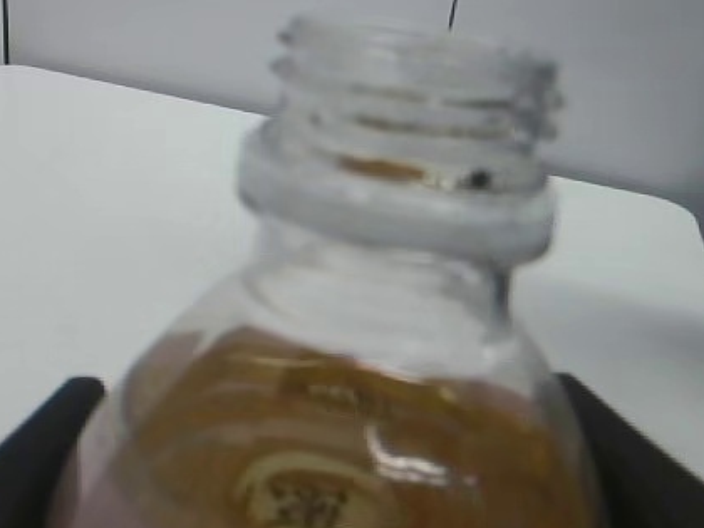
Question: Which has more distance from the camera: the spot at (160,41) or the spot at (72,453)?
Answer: the spot at (160,41)

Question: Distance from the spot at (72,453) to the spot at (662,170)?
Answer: approximately 59.2 cm

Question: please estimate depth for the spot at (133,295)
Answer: approximately 40.7 cm

